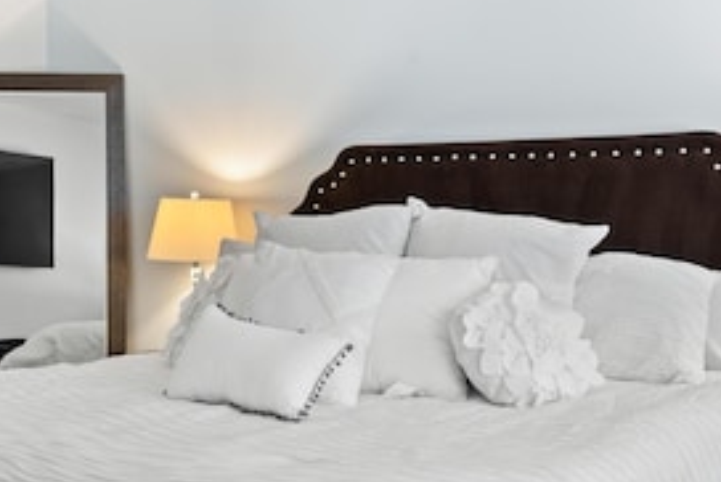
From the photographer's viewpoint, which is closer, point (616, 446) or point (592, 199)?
point (616, 446)

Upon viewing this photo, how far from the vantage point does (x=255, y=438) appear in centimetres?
218

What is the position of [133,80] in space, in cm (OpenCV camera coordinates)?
(-101, -71, 474)

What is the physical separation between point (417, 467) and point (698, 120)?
1895 millimetres

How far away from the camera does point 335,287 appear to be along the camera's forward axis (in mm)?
2852

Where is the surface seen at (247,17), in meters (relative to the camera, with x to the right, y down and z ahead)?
(-0.46, -0.92, 4.35)

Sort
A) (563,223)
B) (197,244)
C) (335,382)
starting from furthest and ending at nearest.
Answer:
1. (197,244)
2. (563,223)
3. (335,382)

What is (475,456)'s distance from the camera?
1959 millimetres

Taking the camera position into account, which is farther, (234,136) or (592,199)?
(234,136)

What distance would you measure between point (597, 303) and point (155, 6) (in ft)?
8.38

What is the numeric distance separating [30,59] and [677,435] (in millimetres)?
3717

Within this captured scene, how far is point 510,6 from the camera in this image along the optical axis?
366 centimetres

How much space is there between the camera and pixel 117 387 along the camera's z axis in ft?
9.26

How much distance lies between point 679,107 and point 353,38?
1304 mm

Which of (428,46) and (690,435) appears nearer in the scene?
(690,435)

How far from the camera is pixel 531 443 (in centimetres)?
208

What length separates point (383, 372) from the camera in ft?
9.09

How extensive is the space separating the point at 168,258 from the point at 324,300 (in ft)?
5.18

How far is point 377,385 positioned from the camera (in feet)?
9.08

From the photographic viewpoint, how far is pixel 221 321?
276 cm

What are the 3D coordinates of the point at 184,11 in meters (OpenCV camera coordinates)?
(-0.75, -0.98, 4.54)

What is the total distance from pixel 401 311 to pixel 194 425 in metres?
0.72

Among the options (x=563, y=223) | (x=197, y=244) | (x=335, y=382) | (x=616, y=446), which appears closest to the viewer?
(x=616, y=446)
